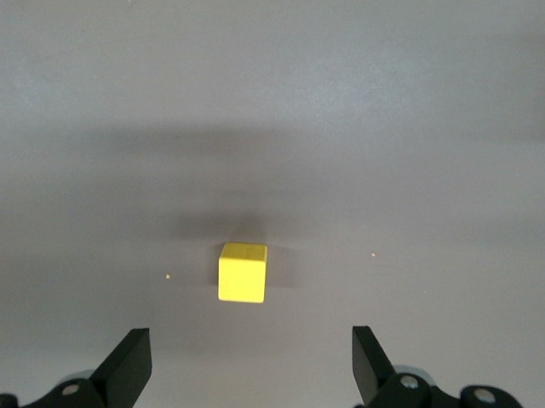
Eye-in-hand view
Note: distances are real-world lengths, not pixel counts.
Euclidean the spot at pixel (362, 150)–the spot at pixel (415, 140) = 5.8 centimetres
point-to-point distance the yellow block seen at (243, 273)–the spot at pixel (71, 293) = 23.6 centimetres
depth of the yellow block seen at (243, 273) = 36.2 centimetres
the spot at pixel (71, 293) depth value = 42.9 centimetres
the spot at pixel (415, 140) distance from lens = 36.8 centimetres
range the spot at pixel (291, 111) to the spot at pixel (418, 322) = 30.1 centimetres
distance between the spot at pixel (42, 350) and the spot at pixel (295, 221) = 38.0 centimetres
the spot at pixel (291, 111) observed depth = 36.5 centimetres
